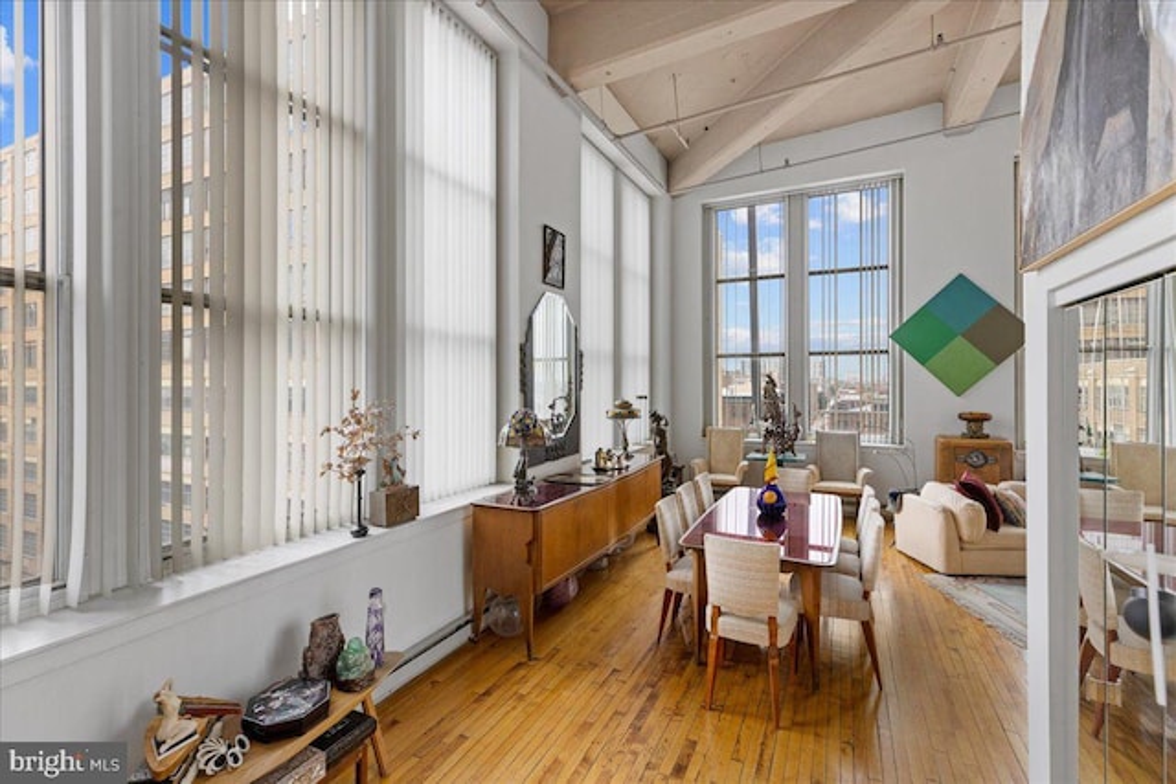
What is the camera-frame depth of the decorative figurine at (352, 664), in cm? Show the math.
Edges: (355, 636), (355, 691)
True size parallel to the image plane ~ 25.0 cm
Apparent size = 691 - 636 = 55 px
Focal length ~ 540 px
Depth = focal length * true size / apparent size = 540 * 25.0 / 55 = 245.5 cm
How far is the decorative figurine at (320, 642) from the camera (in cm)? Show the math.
Edges: (332, 612), (315, 679)
True size parallel to the image plane ~ 31.3 cm
Apparent size = sqrt((332 - 315)**2 + (679 - 612)**2) = 69 px
Depth = focal length * true size / apparent size = 540 * 31.3 / 69 = 245.0 cm
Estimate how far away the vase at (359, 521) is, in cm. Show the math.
Edges: (360, 469), (360, 538)
True size parallel to the image plane ~ 38.5 cm
Apparent size = 538 - 469 = 69 px
Depth = focal length * true size / apparent size = 540 * 38.5 / 69 = 301.3 cm
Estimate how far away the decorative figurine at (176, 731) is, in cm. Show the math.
Edges: (169, 680), (158, 781)
True size parallel to the image plane ~ 33.8 cm
Apparent size = sqrt((169 - 158)**2 + (781 - 680)**2) = 102 px
Depth = focal length * true size / apparent size = 540 * 33.8 / 102 = 178.9 cm
